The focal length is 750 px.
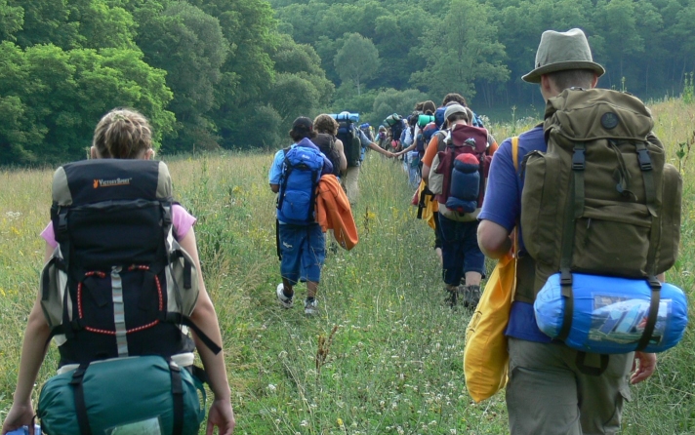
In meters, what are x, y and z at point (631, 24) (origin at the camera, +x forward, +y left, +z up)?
(69.14, -26.20, 17.81)

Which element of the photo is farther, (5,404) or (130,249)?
(5,404)

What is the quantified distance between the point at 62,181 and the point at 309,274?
4.66 metres

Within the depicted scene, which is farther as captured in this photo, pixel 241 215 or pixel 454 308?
pixel 241 215

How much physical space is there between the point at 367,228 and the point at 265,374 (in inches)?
165

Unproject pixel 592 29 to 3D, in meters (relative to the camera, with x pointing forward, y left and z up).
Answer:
(74.32, -24.30, 18.67)

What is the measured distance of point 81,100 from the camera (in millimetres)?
41095

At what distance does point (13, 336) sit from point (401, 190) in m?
8.49

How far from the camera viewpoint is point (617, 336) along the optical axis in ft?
7.21

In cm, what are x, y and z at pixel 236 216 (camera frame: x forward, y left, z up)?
(966, 144, 2)

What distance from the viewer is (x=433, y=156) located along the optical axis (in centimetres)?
676

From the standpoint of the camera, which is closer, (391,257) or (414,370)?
(414,370)

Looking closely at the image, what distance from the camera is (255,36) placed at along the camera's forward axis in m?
63.5

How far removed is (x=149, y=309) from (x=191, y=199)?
7.11 meters

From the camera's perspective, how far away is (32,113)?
3942 cm

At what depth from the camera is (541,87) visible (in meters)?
2.86

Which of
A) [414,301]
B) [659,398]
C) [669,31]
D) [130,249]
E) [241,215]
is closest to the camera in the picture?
[130,249]

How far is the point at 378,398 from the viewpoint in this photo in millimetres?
4195

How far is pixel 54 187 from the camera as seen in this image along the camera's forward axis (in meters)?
2.21

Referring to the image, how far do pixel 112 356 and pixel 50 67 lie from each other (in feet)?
132

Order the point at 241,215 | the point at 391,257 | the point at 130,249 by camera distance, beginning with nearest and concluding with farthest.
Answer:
the point at 130,249
the point at 391,257
the point at 241,215

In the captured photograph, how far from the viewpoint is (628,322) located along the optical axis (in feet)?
7.13

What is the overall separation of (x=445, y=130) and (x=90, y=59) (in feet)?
125
